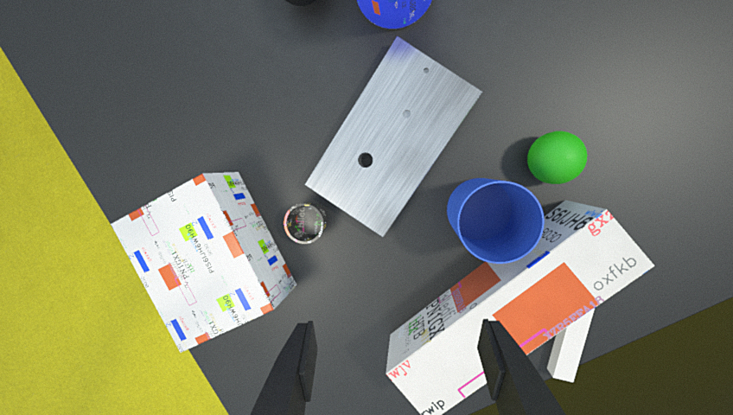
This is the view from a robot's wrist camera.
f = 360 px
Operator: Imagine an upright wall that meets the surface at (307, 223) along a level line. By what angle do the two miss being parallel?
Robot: 90°
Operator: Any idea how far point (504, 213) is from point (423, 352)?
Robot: 136 mm
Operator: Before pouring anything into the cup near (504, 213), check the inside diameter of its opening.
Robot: 54 mm
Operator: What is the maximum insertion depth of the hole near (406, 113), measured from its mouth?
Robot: 4 mm
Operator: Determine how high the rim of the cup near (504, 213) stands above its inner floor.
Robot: 72 mm
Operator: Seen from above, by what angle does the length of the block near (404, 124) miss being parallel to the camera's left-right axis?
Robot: 57°
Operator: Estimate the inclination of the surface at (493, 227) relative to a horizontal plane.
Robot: 0°
